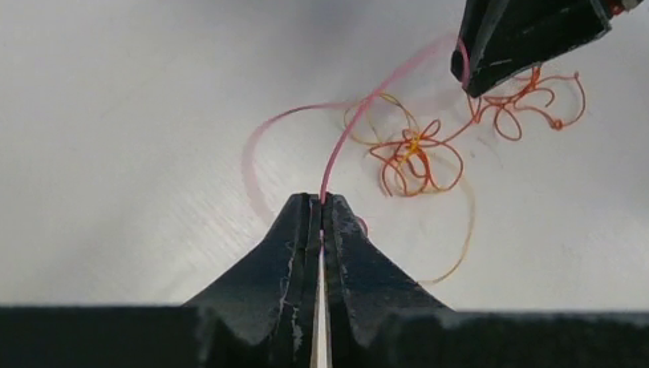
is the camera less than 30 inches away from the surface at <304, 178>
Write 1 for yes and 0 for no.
1
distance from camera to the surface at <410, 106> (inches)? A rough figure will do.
18 inches
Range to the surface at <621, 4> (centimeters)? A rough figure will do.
28 centimeters
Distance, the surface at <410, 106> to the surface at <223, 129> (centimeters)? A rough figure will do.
15 centimeters
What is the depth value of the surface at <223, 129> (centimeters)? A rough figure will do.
41 centimeters
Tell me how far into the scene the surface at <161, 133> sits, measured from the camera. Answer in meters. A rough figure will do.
0.39 meters
